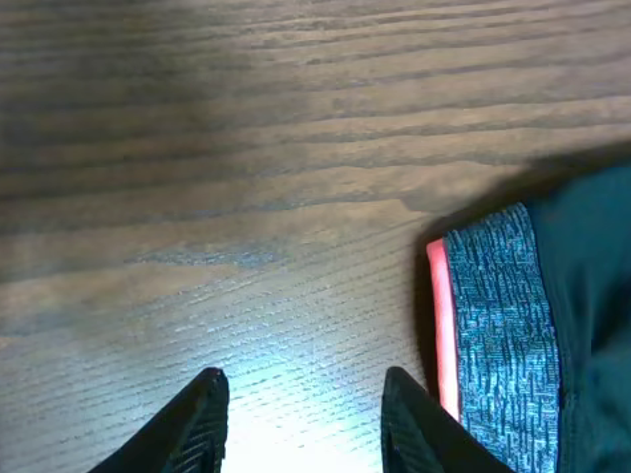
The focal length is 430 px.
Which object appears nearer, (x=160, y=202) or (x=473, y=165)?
(x=160, y=202)

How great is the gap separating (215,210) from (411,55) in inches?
4.53

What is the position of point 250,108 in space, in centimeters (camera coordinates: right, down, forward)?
(-2.7, -5.3, 17.8)

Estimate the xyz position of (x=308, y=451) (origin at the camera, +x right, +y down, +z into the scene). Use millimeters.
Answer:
(-3, 92, 184)

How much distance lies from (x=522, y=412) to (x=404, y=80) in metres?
0.15

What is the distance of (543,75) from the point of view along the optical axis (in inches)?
8.77

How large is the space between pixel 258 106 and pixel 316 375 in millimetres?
116

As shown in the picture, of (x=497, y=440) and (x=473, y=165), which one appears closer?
(x=497, y=440)

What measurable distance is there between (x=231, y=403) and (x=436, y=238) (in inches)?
4.58

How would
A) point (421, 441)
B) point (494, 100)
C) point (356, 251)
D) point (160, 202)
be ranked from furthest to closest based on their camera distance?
point (494, 100)
point (356, 251)
point (160, 202)
point (421, 441)

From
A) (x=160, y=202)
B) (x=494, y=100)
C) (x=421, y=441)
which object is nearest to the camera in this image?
(x=421, y=441)

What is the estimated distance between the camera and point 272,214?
18.0 centimetres

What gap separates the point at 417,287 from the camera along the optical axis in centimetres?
20.0

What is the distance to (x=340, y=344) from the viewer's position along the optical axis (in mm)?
189

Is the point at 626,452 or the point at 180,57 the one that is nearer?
the point at 180,57

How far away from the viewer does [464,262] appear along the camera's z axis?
185 millimetres

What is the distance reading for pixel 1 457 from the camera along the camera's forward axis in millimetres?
149

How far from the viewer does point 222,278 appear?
0.17 metres

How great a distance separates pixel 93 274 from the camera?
15.9 centimetres

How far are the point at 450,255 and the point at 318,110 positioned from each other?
0.08 metres

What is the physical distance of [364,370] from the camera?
0.631 feet

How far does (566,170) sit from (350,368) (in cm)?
15.1

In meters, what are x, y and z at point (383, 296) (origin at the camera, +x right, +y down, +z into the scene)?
(0.030, 0.027, 0.195)
